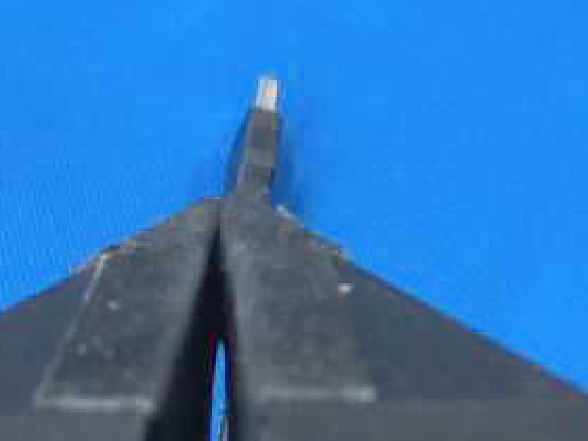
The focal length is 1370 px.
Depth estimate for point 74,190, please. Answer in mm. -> 270 mm.
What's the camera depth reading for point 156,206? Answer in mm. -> 272 mm.
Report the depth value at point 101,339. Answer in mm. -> 101 mm.
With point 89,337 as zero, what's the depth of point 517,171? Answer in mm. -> 198 mm.
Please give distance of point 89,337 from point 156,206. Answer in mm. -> 172 mm.
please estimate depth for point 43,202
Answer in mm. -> 267 mm.
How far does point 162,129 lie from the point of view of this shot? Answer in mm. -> 284 mm.
